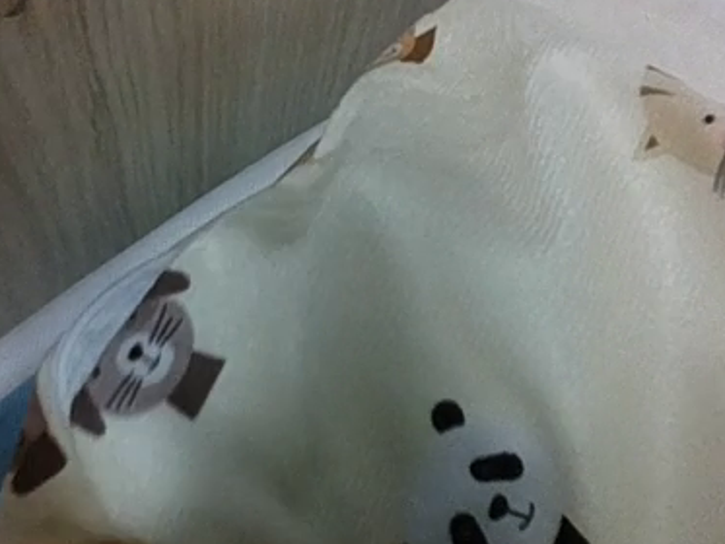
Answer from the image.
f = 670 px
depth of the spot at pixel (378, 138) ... 11.6 cm
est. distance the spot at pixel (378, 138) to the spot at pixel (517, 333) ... 4.2 cm
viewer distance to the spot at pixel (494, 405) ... 9.6 cm
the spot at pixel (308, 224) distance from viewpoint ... 11.1 cm
